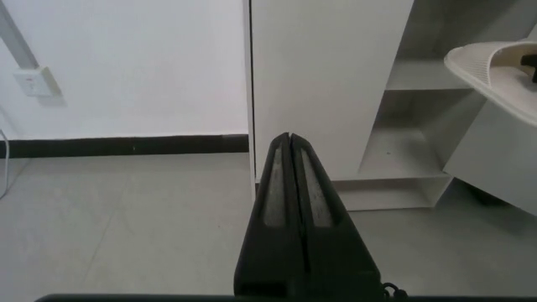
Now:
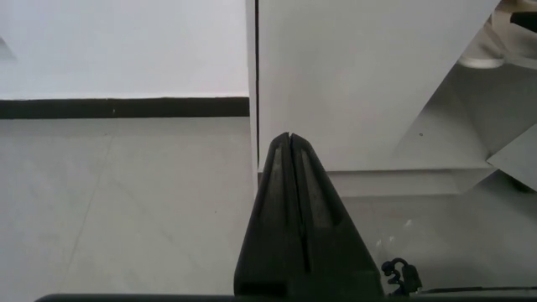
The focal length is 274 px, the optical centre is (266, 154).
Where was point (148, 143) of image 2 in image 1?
[161, 173]
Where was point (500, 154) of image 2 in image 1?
[450, 162]
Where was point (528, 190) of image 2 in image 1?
[489, 203]
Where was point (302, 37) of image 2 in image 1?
[281, 66]
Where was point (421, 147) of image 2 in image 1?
[388, 162]
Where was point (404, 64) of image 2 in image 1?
[353, 85]
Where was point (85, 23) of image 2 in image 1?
[123, 76]
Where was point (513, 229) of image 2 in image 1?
[482, 235]
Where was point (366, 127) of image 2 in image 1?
[336, 137]
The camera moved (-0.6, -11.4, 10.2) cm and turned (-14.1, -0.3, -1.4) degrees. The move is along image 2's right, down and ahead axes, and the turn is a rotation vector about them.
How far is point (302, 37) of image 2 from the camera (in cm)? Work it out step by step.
Match in image 1: (281, 66)
Lens distortion: small
Corrected for the turn = (281, 66) rotated by (14.1, 0.3, 1.4) degrees = (288, -16)
Parallax in y = -16 - 37 = -53 px
Pixels from centre = -16 - 154 = -170 px
Depth = (focal length * move down - pixels from centre * move ahead) / parallax = (274 * (-11.4) - (-170) * 10.2) / (-53) = (-3123.6 - (-1734)) / (-53) = -1389.6 / (-53) = 26.2 cm
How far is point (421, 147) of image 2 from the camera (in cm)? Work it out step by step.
Match in image 1: (388, 162)
Lens distortion: small
Corrected for the turn = (388, 162) rotated by (14.1, 0.3, 1.4) degrees = (393, 97)
Parallax in y = 97 - 147 = -50 px
Pixels from centre = 97 - 154 = -57 px
Depth = (focal length * move down - pixels from centre * move ahead) / parallax = (274 * (-11.4) - (-57) * 10.2) / (-50) = (-3123.6 - (-581.4)) / (-50) = -2542.2 / (-50) = 50.8 cm
